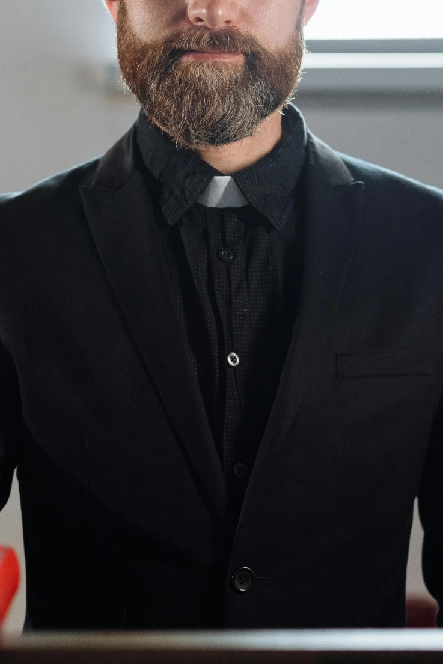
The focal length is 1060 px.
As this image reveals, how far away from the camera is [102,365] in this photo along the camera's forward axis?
104 cm

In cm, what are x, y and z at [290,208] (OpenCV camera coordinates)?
(7, -13, 109)

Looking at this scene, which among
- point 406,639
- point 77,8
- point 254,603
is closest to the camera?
point 406,639

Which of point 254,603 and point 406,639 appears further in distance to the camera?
point 254,603

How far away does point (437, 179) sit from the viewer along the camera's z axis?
1.63 meters

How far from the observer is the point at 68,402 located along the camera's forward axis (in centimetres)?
104

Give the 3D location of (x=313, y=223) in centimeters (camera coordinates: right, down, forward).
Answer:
(9, -11, 107)

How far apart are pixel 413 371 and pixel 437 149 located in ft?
2.13

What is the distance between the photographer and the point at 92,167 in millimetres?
1168

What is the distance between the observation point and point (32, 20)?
1.55 m

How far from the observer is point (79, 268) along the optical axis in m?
1.07

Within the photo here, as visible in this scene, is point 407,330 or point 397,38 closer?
point 407,330

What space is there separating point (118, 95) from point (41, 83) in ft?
0.40

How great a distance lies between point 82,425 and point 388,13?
3.29ft

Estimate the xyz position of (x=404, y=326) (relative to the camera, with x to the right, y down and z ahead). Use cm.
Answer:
(18, -1, 108)

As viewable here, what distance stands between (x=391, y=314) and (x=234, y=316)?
161 mm

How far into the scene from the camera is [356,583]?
1061mm

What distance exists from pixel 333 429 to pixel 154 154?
327 mm

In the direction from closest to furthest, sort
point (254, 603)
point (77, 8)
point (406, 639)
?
point (406, 639) → point (254, 603) → point (77, 8)

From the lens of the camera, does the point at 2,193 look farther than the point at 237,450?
Yes

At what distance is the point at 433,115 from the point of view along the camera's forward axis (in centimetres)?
161

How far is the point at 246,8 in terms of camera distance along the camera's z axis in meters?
0.98

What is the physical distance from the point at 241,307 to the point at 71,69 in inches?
27.1
